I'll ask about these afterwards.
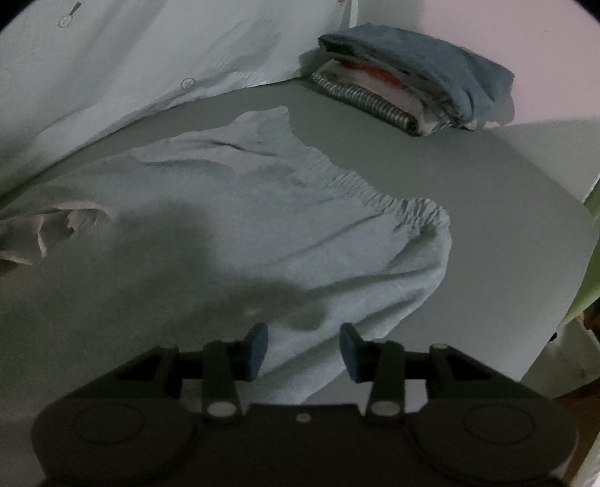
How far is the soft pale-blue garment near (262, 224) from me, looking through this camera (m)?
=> 0.253 meters
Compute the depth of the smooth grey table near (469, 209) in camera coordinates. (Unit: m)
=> 0.292 meters
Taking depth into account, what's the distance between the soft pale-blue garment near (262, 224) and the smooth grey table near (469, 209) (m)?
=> 0.241 meters
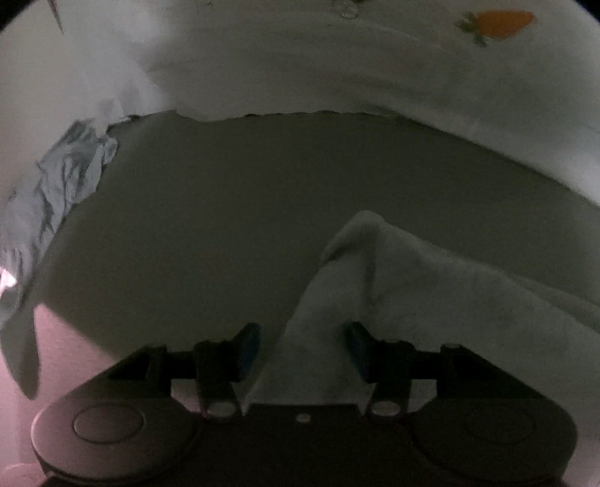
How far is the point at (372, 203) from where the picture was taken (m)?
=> 0.228 meters
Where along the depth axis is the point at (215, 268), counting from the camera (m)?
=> 0.210 meters
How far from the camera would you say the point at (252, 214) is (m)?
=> 0.238 meters
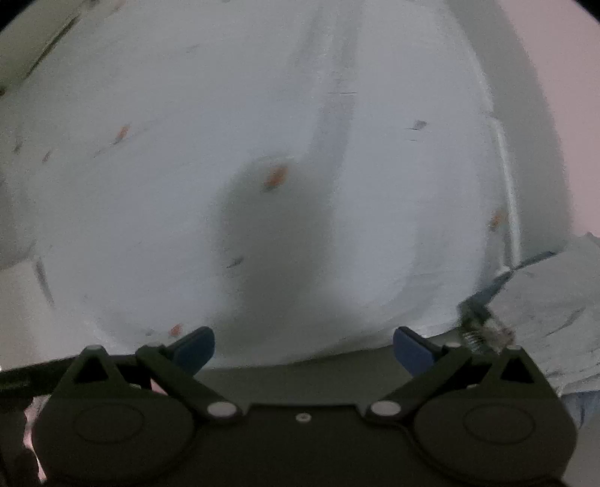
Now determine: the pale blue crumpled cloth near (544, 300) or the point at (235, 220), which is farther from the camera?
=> the point at (235, 220)
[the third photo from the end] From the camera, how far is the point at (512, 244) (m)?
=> 0.260 meters
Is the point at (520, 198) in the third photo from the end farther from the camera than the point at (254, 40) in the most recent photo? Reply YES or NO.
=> NO
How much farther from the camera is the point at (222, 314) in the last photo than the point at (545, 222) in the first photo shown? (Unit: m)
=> 0.379 meters
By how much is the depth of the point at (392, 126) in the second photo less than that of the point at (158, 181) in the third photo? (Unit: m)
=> 0.327 meters
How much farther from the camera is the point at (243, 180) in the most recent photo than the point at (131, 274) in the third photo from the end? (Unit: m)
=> 0.372 meters
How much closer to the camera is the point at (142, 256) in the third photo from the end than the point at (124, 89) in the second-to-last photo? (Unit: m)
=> 0.128 meters
